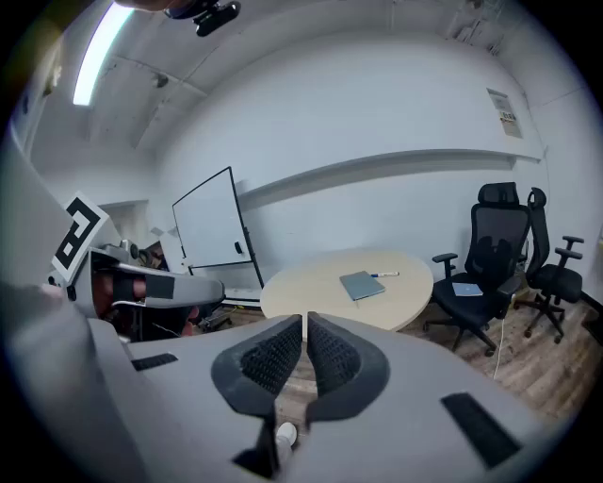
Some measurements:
- distance from camera to the whiteboard @ (x=209, y=227)?
- 4.7 ft
- Which one's nearer, the point at (x=416, y=147) or the point at (x=268, y=203)?
- the point at (x=416, y=147)
- Depth estimate for the point at (x=295, y=183), please.
- 4.5 ft
